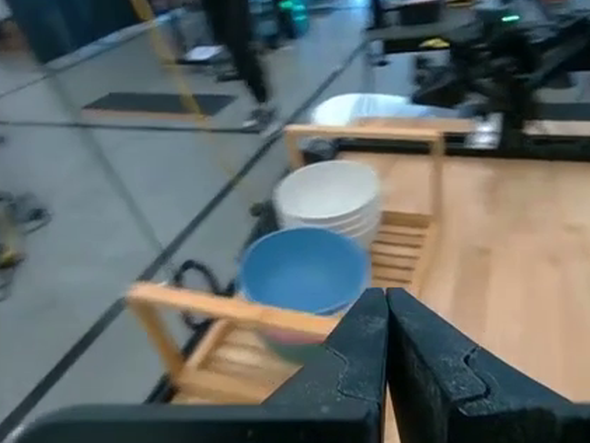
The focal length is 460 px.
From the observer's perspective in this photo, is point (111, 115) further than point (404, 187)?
Yes

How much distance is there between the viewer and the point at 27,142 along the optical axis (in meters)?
3.742

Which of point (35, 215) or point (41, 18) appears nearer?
point (35, 215)

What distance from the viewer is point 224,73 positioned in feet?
14.211

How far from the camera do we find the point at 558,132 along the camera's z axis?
88.8 centimetres

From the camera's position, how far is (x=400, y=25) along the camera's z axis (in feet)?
4.100

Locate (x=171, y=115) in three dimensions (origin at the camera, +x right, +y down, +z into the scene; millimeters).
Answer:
(-947, -826, 3705)

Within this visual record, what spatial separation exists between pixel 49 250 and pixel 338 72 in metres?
2.608

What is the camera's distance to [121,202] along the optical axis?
2744 millimetres

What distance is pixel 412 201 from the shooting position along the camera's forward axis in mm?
807

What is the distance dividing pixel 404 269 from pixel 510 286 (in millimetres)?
152

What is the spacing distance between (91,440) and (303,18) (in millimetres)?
5624

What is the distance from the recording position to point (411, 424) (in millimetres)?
80

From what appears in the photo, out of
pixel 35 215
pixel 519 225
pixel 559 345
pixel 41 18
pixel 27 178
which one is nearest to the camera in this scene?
pixel 559 345

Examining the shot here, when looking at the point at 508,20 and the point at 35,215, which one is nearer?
the point at 508,20

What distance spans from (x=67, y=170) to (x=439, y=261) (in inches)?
121.64

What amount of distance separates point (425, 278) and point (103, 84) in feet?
15.354

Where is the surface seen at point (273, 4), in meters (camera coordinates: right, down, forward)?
(-0.209, -2.316, 4.943)

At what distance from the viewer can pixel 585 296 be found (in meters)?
0.556

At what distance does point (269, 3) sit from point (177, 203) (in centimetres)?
322.2

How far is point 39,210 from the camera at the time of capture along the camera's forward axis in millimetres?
2810

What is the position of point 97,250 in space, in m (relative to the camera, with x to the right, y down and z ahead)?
(-0.978, 0.146, 2.404)

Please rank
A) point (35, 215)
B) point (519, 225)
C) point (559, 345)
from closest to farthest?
point (559, 345), point (519, 225), point (35, 215)
